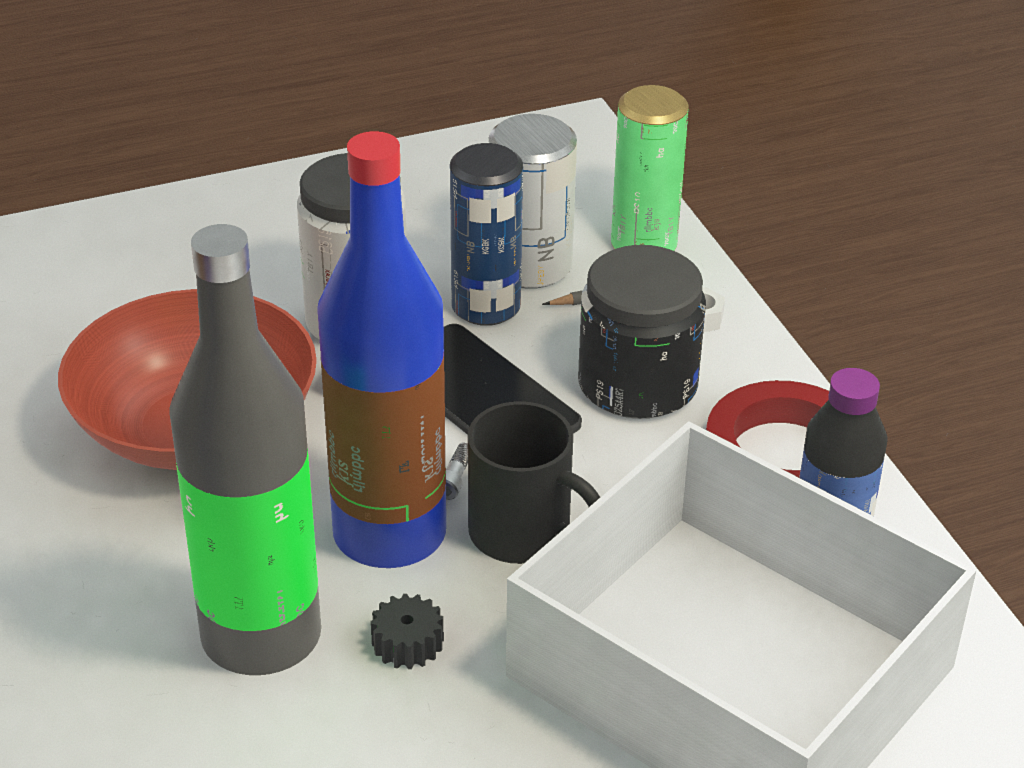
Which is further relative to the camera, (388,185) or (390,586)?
(390,586)

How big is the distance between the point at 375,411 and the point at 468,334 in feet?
0.895

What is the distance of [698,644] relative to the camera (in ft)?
3.939

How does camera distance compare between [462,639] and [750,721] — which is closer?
[750,721]

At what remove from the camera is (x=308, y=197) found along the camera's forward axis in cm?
135.3

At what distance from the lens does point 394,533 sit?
123.4cm

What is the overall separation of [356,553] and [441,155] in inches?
19.17

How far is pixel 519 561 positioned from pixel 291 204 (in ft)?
1.478

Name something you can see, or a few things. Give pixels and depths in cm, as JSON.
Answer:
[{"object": "bin", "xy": [734, 616], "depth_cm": 121.9}]

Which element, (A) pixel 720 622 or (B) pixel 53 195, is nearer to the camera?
(A) pixel 720 622

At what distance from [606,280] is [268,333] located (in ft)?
0.816

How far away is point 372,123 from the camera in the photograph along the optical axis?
127.99 inches

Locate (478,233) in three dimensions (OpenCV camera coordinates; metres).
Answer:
(-0.024, -0.109, 1.392)

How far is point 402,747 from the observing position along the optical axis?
113.9 cm

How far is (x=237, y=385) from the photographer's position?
3.452 feet

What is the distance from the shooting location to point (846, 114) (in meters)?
3.289

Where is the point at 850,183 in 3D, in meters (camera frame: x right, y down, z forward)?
(0.551, -0.326, 3.127)

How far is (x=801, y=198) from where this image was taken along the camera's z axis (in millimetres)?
3092
